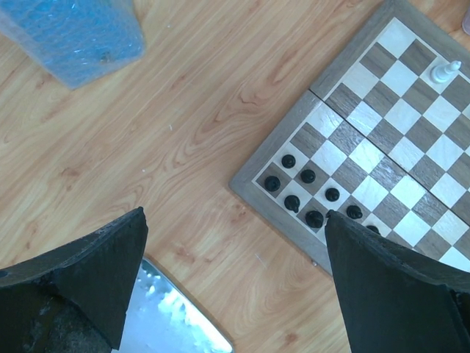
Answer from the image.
How far forward along the gripper's pointing direction does the small cream chess pawn at (x=441, y=73) sit relative to the gripper's fingertips? Round it. 9 inches more.
How far forward along the gripper's pointing direction does the brown-and-cream wooden chessboard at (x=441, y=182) sit relative to the gripper's fingertips? Round it. 5 inches more.
Say whether the arm needs to shift left or right to align with the brown-and-cream wooden chessboard. I'm going with right.
Would you need to slide right to line up with the small cream chess pawn at (x=441, y=73)? Yes or no? Yes
